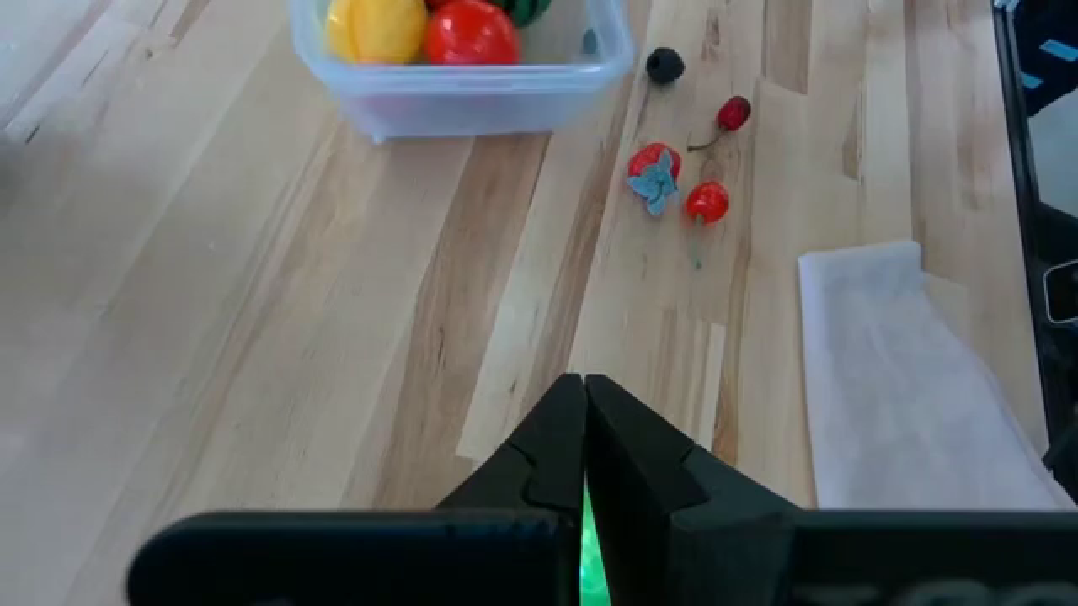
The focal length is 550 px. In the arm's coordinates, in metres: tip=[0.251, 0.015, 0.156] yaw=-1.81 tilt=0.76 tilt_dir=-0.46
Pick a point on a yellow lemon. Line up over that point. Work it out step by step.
Yellow lemon: at (376, 27)
Spot straight below the gripper: (493, 478)
Gap right in the picture ~ -0.079 m
Gap up in the picture ~ 0.235 m
Picture right, in the arm's axes = (cos(yaw), sin(yaw)) = (cos(-1.81), sin(-1.81)) = (-0.237, -0.972)
Picture up, in the arm's axes = (-sin(yaw), cos(yaw)) = (0.972, -0.237)
Move = gap right * picture right + gap up * picture up = -0.079 * (-0.237, -0.972) + 0.235 * (0.972, -0.237) = (0.247, 0.021) m
Goal = tip + move = (0.251, 0.015) + (0.247, 0.021) = (0.498, 0.036) m
Length of the move = sqrt(0.247**2 + 0.021**2) = 0.248 m
Lined up already (within 0.02 m)? 0.248 >= 0.02, so no
